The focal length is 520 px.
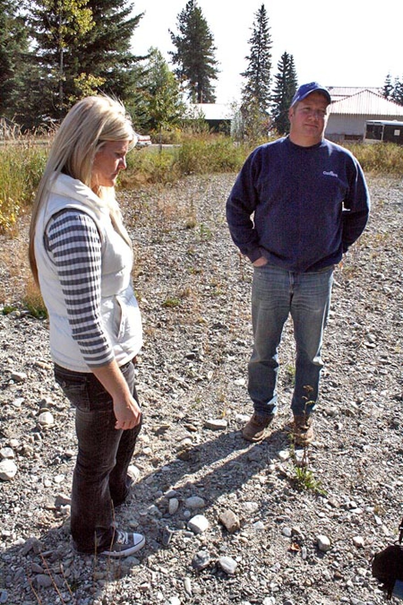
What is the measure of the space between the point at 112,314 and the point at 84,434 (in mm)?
507

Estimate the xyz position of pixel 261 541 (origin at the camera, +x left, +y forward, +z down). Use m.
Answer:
(-0.29, 2.55, 1.16)

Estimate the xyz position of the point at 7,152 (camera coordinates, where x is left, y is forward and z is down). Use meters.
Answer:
(3.54, 9.57, -2.73)

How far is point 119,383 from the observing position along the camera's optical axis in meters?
1.86

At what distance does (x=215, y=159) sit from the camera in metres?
14.8

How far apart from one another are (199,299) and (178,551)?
3583 millimetres

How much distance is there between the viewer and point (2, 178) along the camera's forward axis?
855cm

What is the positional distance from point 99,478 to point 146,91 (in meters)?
34.3

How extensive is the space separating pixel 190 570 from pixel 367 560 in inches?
32.7

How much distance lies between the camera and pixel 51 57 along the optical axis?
92.7 ft

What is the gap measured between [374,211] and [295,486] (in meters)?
8.73

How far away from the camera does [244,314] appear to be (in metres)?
5.49

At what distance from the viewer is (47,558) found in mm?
2381

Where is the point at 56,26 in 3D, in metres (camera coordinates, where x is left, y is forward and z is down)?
(6.35, 22.94, -12.06)

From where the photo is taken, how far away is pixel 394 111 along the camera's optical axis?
186 ft

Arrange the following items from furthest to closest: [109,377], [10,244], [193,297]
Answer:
[10,244] → [193,297] → [109,377]

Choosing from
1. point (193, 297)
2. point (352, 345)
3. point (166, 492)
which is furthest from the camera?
point (193, 297)

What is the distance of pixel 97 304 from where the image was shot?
5.75 feet

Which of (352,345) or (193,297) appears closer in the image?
(352,345)

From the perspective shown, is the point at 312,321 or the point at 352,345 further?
the point at 352,345

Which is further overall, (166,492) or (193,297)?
(193,297)

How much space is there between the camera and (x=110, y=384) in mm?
1834

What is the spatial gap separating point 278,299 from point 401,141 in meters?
41.5
